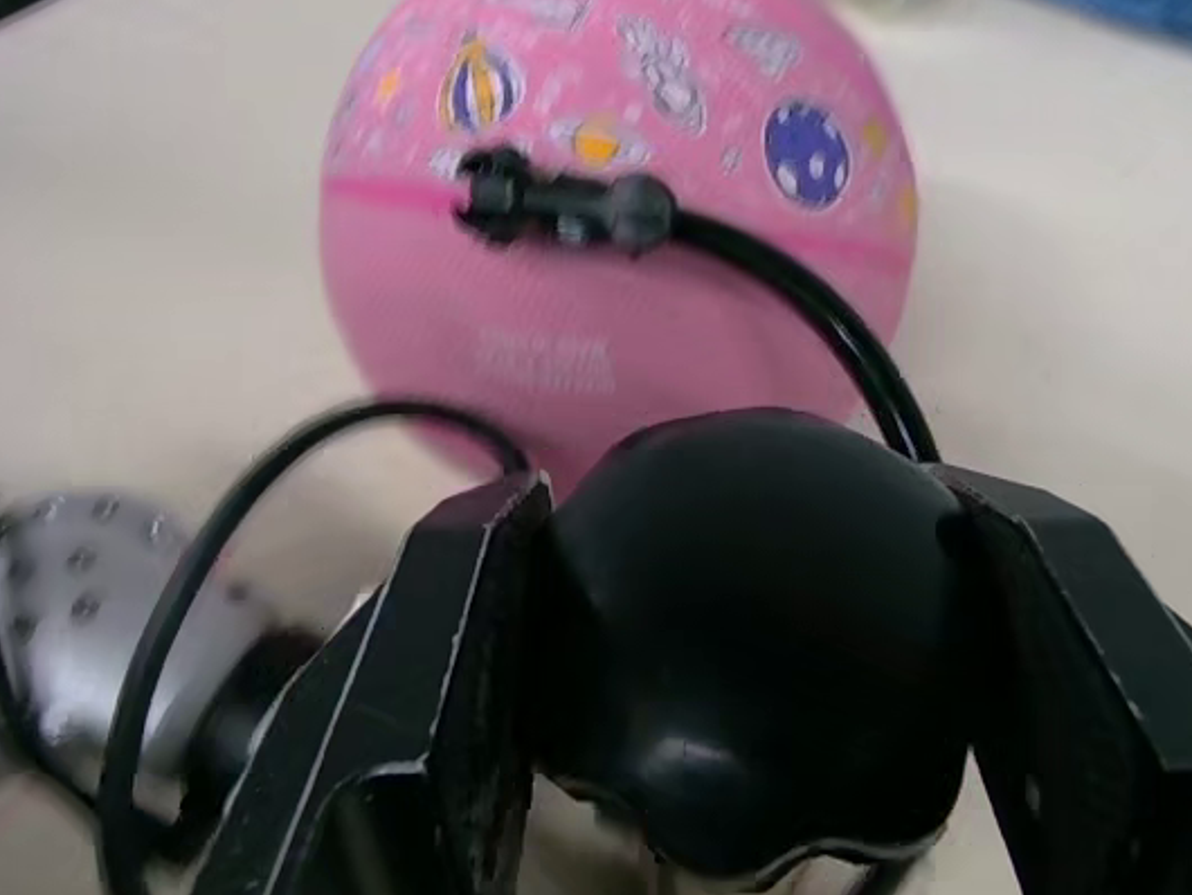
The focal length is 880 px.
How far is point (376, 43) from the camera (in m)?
0.233
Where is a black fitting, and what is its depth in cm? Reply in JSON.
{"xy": [581, 212], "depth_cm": 17.7}
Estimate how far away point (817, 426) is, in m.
0.094
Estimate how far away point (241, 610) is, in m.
0.218
